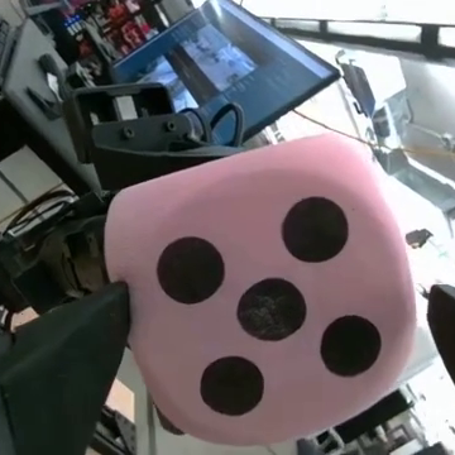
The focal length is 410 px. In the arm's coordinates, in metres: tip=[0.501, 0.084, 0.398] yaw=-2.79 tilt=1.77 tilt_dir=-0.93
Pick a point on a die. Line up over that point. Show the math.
Die: pixel (257, 250)
Going straight down, the gripper lands at: (284, 299)
Gap right in the picture ≈ -0.015 m
Gap up in the picture ≈ -0.003 m
Picture right, in the arm's axes = (cos(yaw), sin(yaw)) = (cos(-2.79), sin(-2.79)) = (-0.939, -0.344)
Picture up, in the arm's axes = (-sin(yaw), cos(yaw)) = (0.344, -0.939)
Move = gap right × picture right + gap up × picture up = -0.015 × (-0.939, -0.344) + (-0.003) × (0.344, -0.939) = (0.013, 0.008) m
Target = tip + move = (0.501, 0.084) + (0.013, 0.008) = (0.514, 0.092) m
Length of the move = √(0.013² + 0.008²) = 0.015 m
Already lined up (within 0.02 m)? 0.015 < 0.02, so yes
